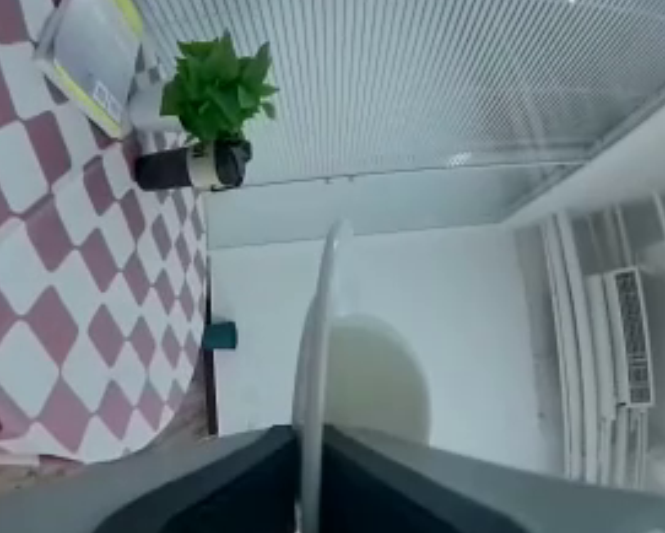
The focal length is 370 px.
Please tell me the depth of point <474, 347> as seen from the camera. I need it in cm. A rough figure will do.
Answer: approx. 283 cm
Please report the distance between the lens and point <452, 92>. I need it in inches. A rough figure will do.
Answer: approx. 42 in
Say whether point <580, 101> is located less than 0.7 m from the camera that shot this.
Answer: no
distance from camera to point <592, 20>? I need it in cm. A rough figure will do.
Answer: approx. 74 cm
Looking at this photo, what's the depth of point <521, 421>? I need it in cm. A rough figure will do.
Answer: approx. 280 cm
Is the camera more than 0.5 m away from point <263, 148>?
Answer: yes
